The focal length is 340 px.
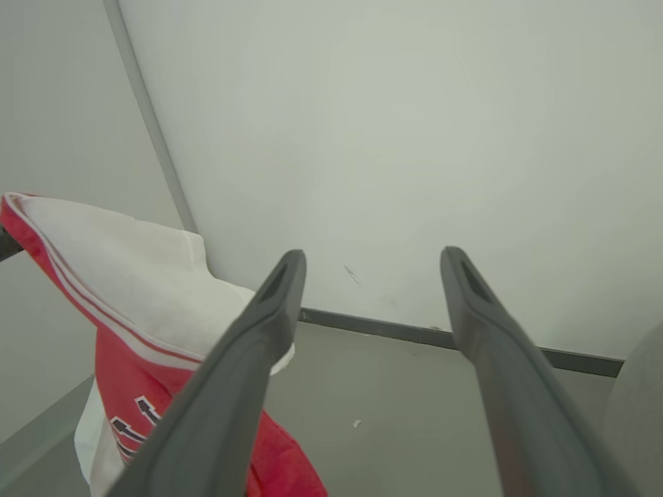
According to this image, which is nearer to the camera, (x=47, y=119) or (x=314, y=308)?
(x=47, y=119)

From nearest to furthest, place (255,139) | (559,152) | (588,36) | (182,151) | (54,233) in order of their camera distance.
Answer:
(54,233) < (588,36) < (559,152) < (255,139) < (182,151)

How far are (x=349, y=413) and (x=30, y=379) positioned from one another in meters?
0.598

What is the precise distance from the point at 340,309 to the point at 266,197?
316 millimetres

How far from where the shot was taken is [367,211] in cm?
67.4

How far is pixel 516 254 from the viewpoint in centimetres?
58.1

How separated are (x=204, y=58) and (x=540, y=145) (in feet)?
2.058

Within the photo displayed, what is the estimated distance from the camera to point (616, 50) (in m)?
0.395

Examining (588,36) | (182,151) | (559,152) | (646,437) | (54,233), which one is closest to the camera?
(54,233)

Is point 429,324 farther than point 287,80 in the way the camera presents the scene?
Yes

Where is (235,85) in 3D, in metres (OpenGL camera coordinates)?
(-0.187, 0.318, -0.674)

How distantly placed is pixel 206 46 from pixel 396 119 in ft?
1.309

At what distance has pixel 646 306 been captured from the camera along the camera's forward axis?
52.3cm

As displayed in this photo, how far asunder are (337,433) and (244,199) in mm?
533

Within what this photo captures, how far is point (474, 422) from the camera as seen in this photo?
0.597 meters

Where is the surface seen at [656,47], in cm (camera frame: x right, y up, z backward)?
(39.6, 24.7, -37.5)

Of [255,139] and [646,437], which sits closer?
[646,437]

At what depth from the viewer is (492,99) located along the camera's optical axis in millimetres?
486

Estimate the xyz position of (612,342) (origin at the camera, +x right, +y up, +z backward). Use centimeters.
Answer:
(50.5, -16.9, -57.6)

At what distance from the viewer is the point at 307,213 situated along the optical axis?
74.3cm

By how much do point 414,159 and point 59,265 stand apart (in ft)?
1.722

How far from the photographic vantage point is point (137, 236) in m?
0.182

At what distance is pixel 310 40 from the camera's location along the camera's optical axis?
56.5cm
